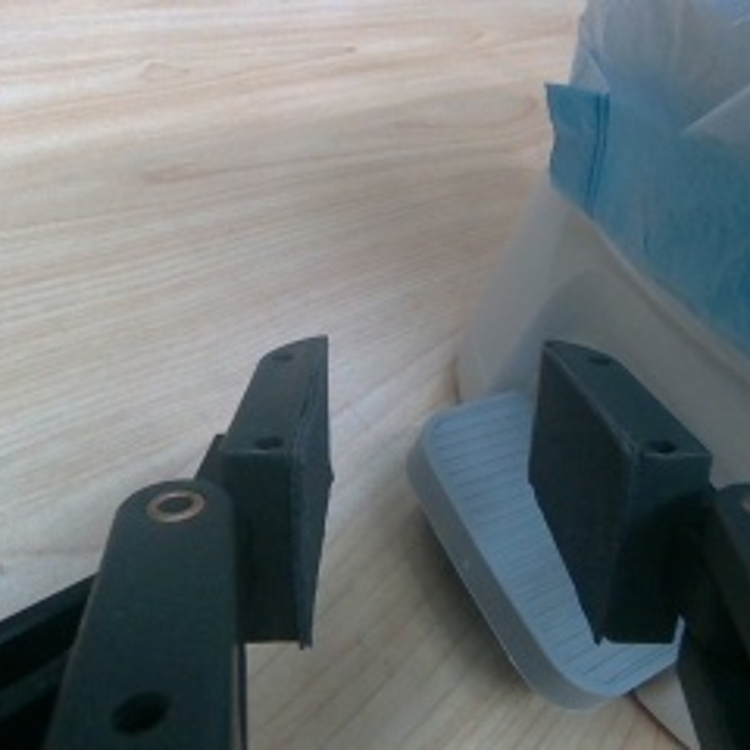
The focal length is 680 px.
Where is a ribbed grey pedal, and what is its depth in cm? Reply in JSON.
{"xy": [470, 451], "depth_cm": 14.9}
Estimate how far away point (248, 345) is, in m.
0.190
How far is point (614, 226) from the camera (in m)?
0.122
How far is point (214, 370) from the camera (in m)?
0.182
